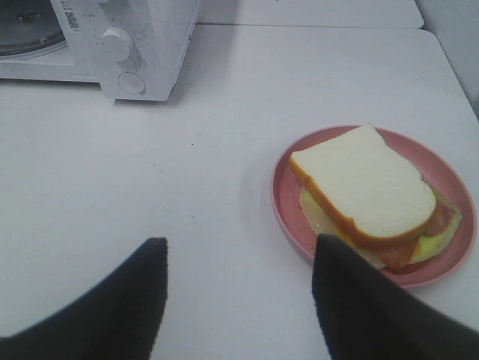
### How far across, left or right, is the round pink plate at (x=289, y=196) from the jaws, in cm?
6.1 cm right

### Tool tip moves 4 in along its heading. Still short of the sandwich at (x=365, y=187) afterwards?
Yes

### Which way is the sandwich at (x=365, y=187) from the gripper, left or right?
Right

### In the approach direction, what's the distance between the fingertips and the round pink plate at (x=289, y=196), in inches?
10.8 in

